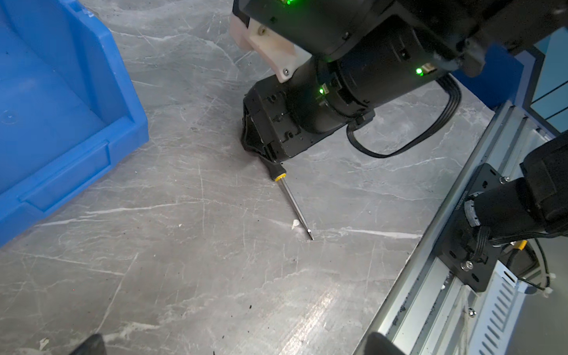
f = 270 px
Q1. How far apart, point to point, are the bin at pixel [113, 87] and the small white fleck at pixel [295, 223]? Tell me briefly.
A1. roughly 8.4 inches

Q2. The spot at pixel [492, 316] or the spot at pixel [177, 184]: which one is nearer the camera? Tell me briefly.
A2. The spot at pixel [177, 184] sits closer.

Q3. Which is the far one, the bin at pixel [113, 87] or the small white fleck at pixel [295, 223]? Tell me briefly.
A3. It would be the small white fleck.

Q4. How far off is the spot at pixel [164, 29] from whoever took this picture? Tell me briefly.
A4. Maybe 14.0 inches.

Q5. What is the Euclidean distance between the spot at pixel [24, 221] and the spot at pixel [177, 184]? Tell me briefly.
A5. About 5.1 inches.

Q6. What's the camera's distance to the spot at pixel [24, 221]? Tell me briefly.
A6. Somewhere near 6.5 inches.

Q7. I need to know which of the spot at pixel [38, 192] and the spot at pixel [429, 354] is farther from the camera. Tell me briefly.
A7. The spot at pixel [429, 354] sits farther back.

